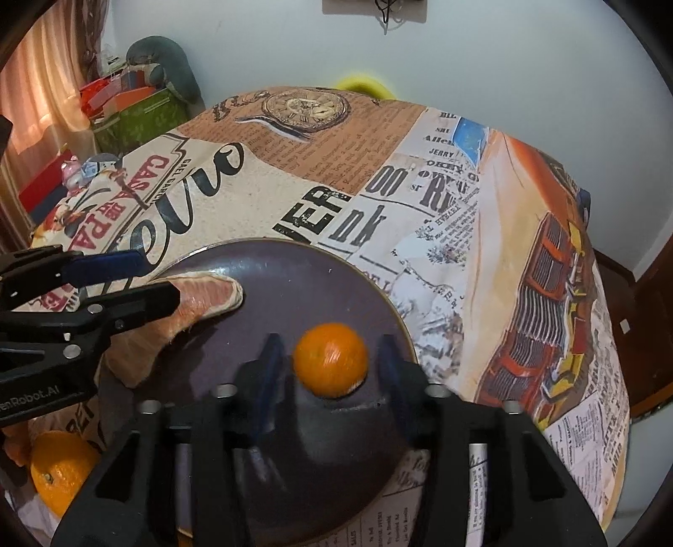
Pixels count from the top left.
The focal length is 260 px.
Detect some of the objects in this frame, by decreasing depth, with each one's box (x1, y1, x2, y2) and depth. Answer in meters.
yellow round object: [334, 74, 396, 100]; 0.841 m
orange fruit: [293, 323, 368, 398]; 0.113 m
dark round plate: [101, 239, 415, 546]; 0.105 m

